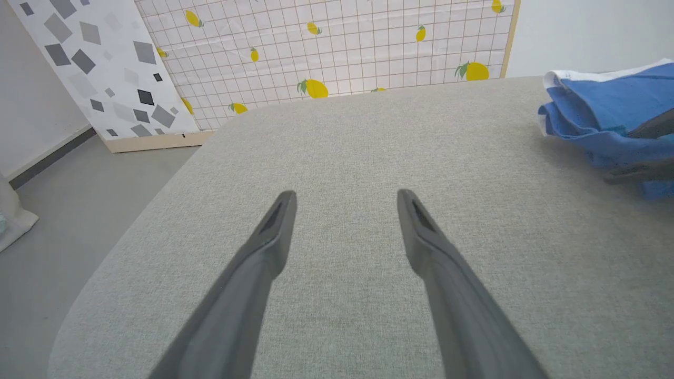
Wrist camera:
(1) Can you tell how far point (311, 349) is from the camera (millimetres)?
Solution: around 177 mm
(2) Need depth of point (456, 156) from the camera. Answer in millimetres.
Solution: around 286 mm
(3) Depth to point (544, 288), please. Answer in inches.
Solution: around 7.0 in
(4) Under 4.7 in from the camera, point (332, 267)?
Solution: no
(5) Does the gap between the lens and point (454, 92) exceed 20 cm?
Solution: yes
